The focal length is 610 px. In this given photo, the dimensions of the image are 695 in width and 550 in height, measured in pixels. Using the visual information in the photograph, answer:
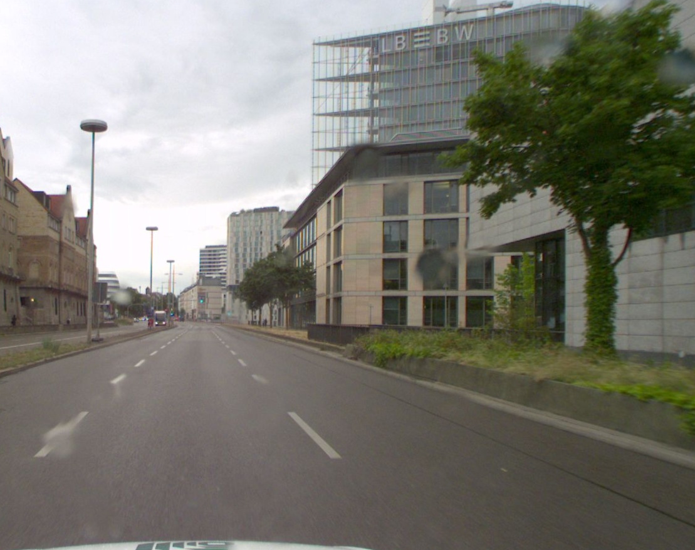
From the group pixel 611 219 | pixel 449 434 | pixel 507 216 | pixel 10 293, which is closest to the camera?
pixel 449 434

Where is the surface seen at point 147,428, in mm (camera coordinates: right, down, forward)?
(-2663, 2021, 7635)

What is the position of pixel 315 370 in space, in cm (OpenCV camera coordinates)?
(-102, 258, 1695)

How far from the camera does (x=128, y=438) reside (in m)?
6.89

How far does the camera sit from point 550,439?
8.08 metres

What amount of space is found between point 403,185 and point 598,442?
5838cm

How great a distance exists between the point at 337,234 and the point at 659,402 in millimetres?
61097

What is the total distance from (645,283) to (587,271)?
25.9 feet

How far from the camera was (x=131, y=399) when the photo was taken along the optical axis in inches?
397

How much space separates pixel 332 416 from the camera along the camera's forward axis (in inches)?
360

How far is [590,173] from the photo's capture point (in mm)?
16189

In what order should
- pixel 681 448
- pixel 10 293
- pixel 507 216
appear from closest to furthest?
pixel 681 448
pixel 507 216
pixel 10 293

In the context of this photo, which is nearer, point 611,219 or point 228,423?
point 228,423

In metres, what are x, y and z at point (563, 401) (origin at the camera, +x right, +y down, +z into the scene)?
(2.81, 1.77, 9.60)

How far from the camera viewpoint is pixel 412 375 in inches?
571

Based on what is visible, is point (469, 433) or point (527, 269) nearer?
point (469, 433)

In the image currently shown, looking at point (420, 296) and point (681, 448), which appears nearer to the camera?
point (681, 448)

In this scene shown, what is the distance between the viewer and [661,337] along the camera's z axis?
22.1 meters

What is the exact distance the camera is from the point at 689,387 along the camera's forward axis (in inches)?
322

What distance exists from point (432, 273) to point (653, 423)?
55.3 m

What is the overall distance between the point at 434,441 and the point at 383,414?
1870 millimetres

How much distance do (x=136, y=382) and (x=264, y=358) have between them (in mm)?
8685

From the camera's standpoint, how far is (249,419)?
28.0ft
